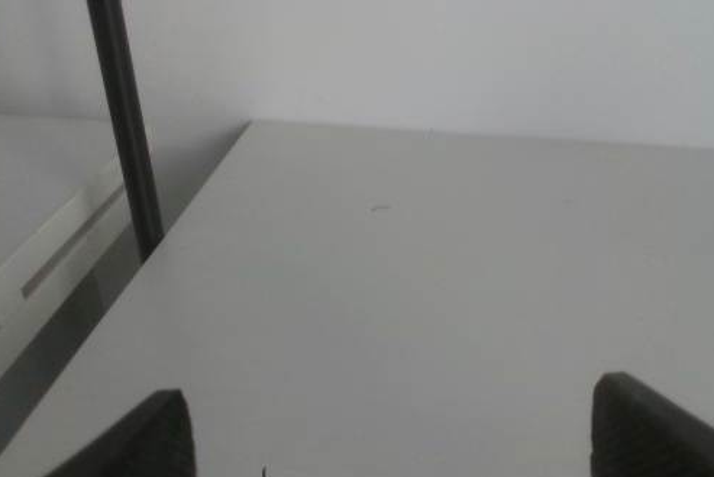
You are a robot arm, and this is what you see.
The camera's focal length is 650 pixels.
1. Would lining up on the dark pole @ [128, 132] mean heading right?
no
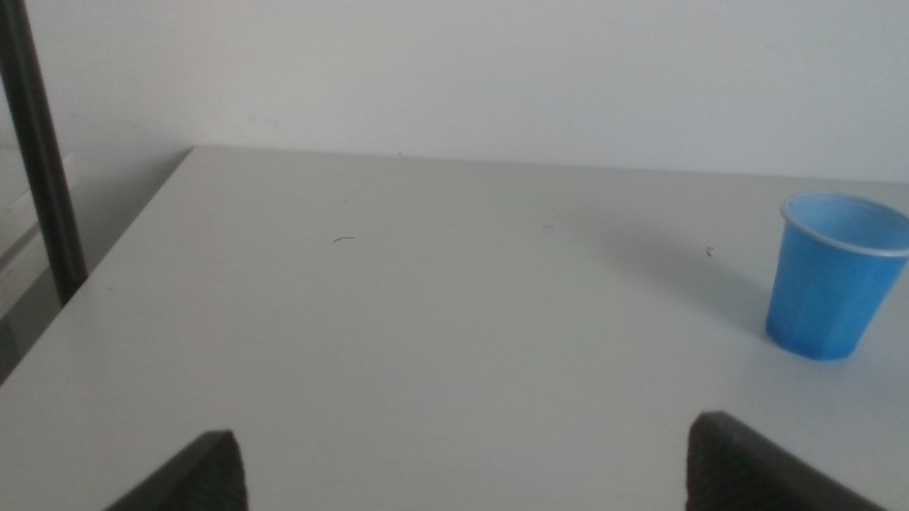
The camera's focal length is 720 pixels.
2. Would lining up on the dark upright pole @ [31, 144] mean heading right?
no
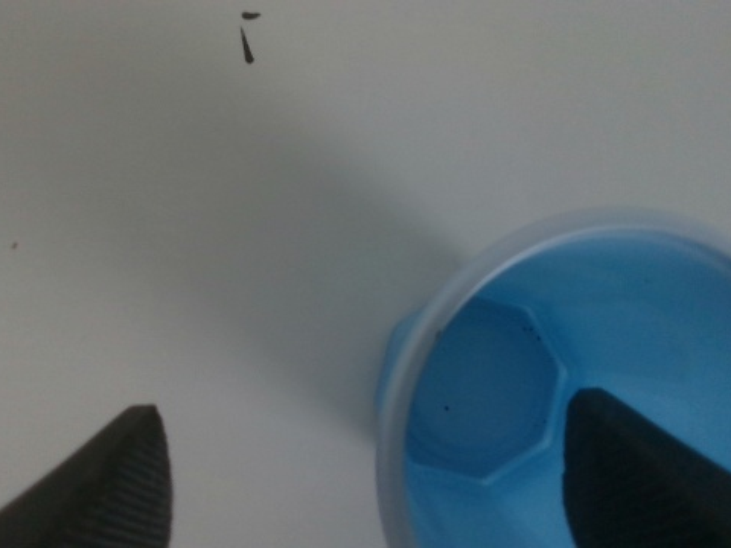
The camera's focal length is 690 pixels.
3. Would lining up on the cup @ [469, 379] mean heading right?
yes
